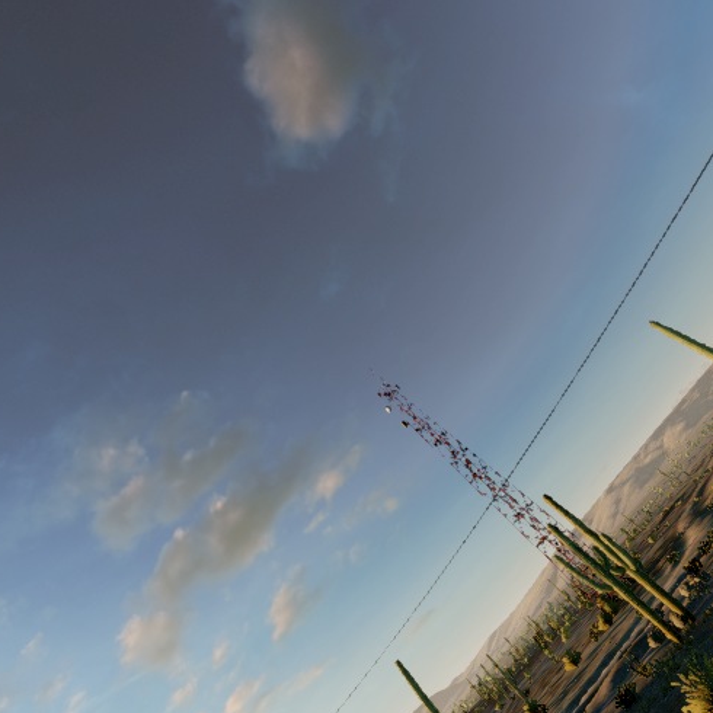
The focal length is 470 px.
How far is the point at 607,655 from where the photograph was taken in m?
43.8

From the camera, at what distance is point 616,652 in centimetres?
4266

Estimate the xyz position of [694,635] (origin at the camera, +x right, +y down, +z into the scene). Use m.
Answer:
(17.59, 14.37, 23.63)

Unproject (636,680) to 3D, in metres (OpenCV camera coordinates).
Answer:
(16.25, 18.61, 26.54)

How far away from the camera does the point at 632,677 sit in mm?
28113

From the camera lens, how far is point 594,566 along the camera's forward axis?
2618 centimetres

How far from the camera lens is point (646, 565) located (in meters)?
78.4

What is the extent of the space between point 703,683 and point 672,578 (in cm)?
4015

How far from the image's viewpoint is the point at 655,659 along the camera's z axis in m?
24.8

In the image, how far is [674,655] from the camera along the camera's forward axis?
2364cm

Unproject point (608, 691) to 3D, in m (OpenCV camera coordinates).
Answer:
(16.72, 21.98, 30.37)

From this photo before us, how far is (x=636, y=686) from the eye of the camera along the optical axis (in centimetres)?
2558

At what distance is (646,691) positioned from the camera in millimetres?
23533
